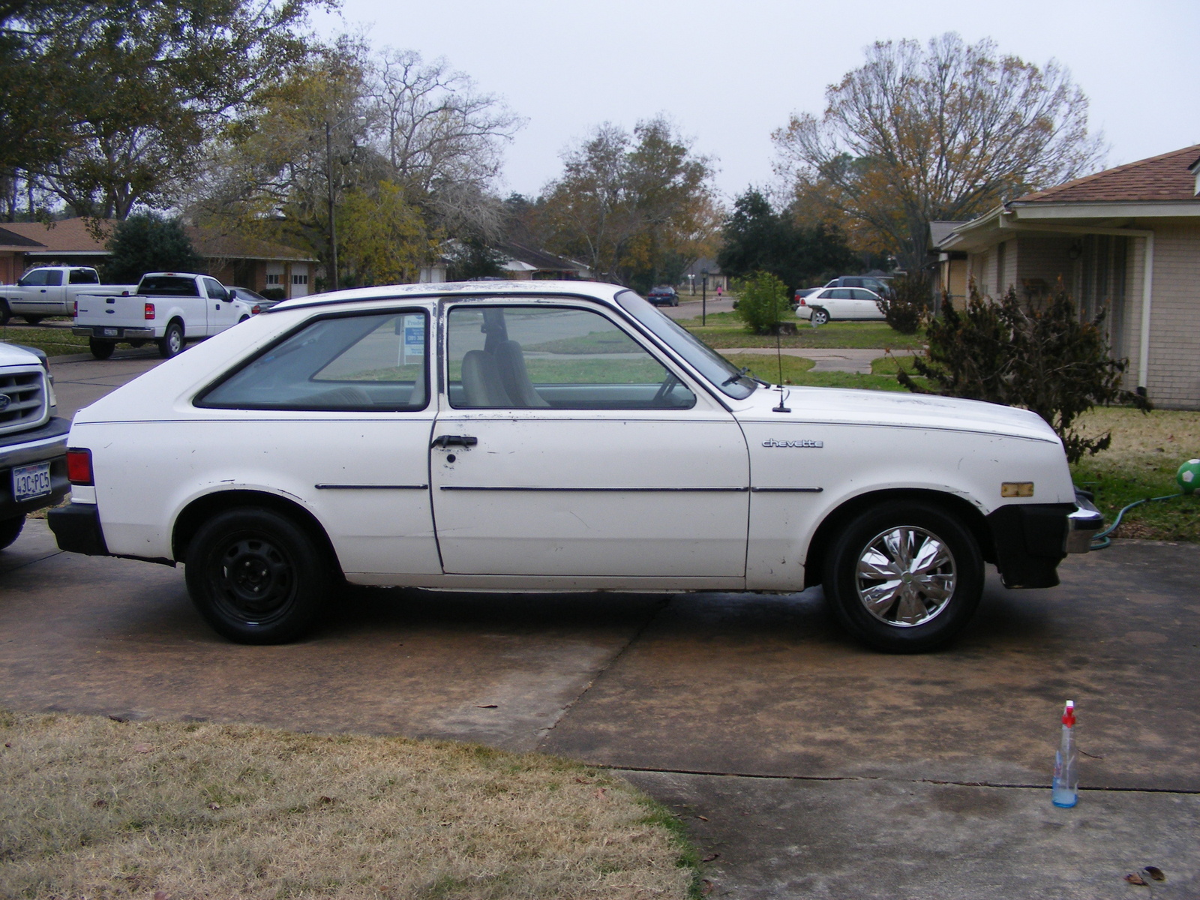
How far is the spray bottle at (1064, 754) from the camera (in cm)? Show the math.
Endpoints: (1066, 700), (1066, 808)
Physical span ~ 34.1 cm
Span in pixels = 808 - 700 = 108 px
Focal length ~ 1130 px
Distance = focal length * physical span / span in pixels = 1130 * 34.1 / 108 = 356.8 cm
